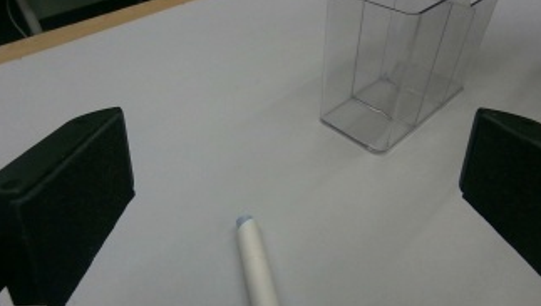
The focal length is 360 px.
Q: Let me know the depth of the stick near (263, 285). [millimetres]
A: Estimated at 181 millimetres.
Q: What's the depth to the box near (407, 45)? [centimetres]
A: Somewhere near 20.1 centimetres.
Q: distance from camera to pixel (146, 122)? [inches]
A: The depth is 11.7 inches.
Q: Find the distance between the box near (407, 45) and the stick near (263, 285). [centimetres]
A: About 15.0 centimetres.
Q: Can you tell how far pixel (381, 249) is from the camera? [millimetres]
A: Close to 204 millimetres.
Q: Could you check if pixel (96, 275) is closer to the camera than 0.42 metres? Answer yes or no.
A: yes
